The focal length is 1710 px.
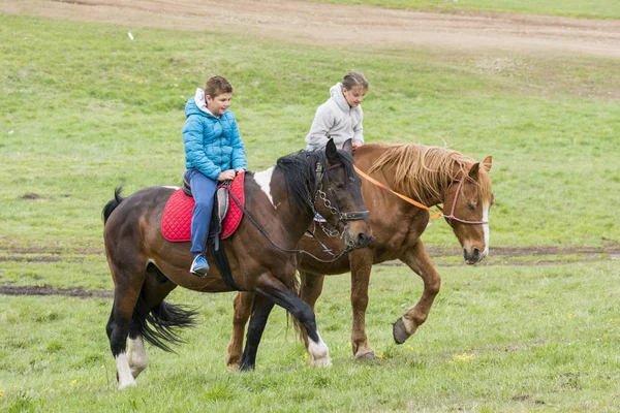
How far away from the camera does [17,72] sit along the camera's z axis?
62156 millimetres

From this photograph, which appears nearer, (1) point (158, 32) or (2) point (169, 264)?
(2) point (169, 264)

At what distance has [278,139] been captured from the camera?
52.1 m

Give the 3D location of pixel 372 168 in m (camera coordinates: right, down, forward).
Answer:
(0.68, -0.41, 18.56)

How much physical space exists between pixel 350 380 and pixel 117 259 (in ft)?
10.7

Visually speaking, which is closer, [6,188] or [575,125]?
[6,188]

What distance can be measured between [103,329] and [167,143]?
28.5 meters

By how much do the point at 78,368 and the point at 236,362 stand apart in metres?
3.68

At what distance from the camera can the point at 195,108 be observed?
634 inches

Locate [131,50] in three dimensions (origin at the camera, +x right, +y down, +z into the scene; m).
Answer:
(-7.08, -6.22, 67.94)

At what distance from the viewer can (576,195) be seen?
45.2 m

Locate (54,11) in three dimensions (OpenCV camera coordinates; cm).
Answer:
(-1121, -854, 7494)

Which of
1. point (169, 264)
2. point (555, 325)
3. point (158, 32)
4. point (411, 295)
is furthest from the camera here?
point (158, 32)

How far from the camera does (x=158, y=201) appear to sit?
16.6 meters

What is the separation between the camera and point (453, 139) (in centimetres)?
5362

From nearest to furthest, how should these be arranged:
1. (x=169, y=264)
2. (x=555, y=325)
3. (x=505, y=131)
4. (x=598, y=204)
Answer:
(x=169, y=264) → (x=555, y=325) → (x=598, y=204) → (x=505, y=131)

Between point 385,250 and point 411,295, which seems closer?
point 385,250

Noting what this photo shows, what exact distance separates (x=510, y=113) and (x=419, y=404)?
156 ft

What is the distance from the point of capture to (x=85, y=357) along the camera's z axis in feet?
71.6

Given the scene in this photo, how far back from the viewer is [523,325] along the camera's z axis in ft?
71.6

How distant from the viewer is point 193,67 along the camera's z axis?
6437 cm

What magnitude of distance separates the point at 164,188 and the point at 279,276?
80.9 inches

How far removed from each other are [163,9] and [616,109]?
85.8ft
